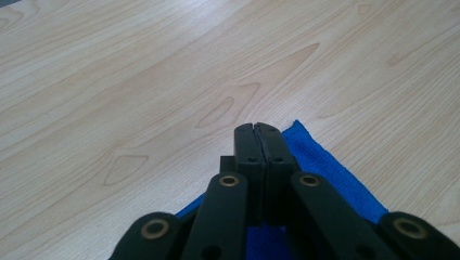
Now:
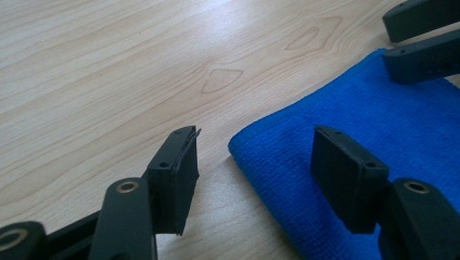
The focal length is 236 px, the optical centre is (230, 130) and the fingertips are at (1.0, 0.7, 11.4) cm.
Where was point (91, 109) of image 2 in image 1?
out of view
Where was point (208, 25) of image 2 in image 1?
[120, 101]
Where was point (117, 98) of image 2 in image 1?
[15, 196]
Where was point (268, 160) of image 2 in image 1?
out of view
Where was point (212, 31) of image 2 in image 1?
[123, 109]
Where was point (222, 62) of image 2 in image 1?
[129, 146]
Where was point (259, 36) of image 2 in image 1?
[171, 111]
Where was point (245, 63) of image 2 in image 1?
[152, 146]
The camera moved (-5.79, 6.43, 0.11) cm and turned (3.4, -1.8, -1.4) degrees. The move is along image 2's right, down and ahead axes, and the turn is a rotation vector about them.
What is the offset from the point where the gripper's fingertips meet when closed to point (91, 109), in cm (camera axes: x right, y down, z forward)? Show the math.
Same point in image 1: out of view, so can't triangulate
Estimated depth ~ 13.6 cm
Right of the camera = (x - centre x) * depth / focal length = (91 - 230) * 13.6 / 236 = -8.0 cm
Down from the camera = (y - centre y) * depth / focal length = (109 - 130) * 13.6 / 236 = -1.2 cm
From the fingertips = (right, down, depth) - fingertips = (-8.0, -1.2, 13.6) - (1.0, 0.7, 11.4) = (-9.0, -1.9, 2.2) cm
Between the fingers? no
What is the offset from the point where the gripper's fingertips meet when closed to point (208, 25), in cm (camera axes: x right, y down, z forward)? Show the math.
Same point in image 1: (120, 101)
Lens distortion: small
Corrected for the turn = (120, 101) rotated by (-3.4, 1.8, 1.4) degrees = (130, 113)
Disparity in y = 113 - 25 = 88 px
Pixels from centre = 113 - 130 = -17 px
Depth = (focal length * move down - pixels from centre * move ahead) / disparity = (236 * 6.43 - (-17) * 0.11) / 88 = (1517.48 - (-1.87)) / 88 = 1519.35 / 88 = 17.3 cm
Right of the camera = (x - centre x) * depth / focal length = (208 - 230) * 17.3 / 236 = -1.6 cm
Down from the camera = (y - centre y) * depth / focal length = (25 - 130) * 17.3 / 236 = -7.7 cm
From the fingertips = (right, down, depth) - fingertips = (-1.6, -7.7, 17.3) - (1.0, 0.7, 11.4) = (-2.6, -8.4, 5.9) cm
Between the fingers? no
